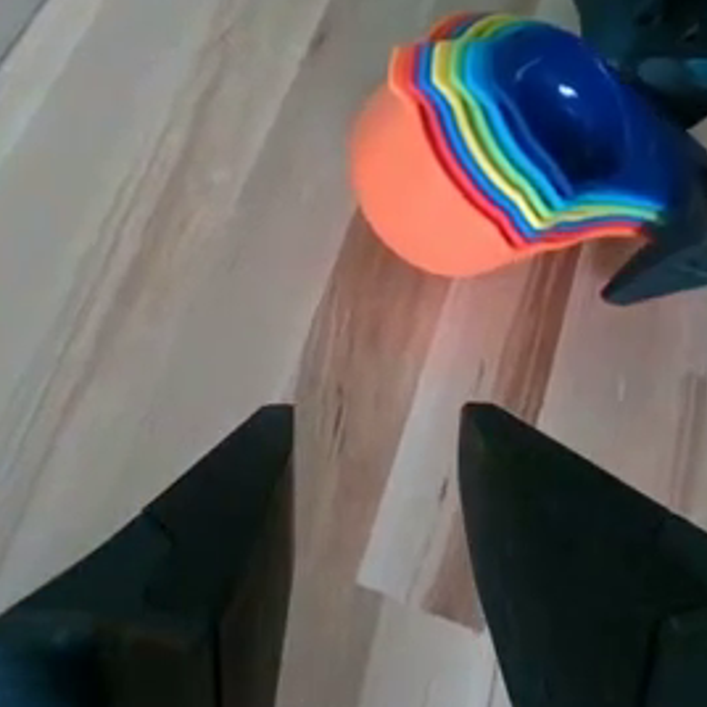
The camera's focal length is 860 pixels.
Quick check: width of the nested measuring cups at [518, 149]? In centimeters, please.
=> Around 10.0 cm across.
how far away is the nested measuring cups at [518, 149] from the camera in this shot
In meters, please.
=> The nested measuring cups at [518, 149] sits about 0.253 m away.
